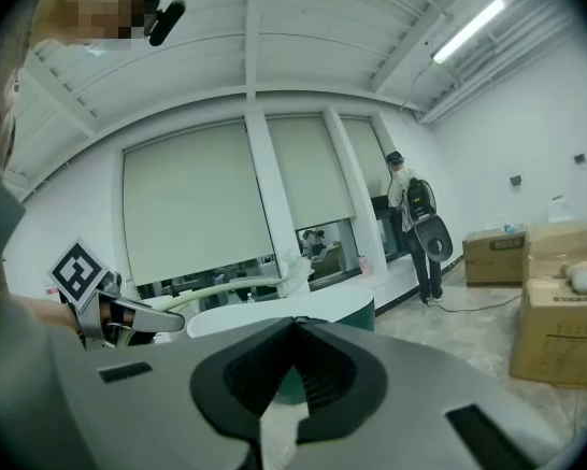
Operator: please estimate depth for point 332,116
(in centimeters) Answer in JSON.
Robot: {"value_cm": 172.2}
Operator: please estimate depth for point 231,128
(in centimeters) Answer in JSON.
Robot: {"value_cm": 160.4}
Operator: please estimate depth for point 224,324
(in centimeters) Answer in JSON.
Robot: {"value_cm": 107.3}
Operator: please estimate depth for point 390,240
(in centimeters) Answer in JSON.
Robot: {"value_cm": 215.7}
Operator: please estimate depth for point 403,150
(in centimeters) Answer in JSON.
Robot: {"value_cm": 192.5}
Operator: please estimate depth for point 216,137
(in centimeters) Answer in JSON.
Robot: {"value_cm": 155.8}
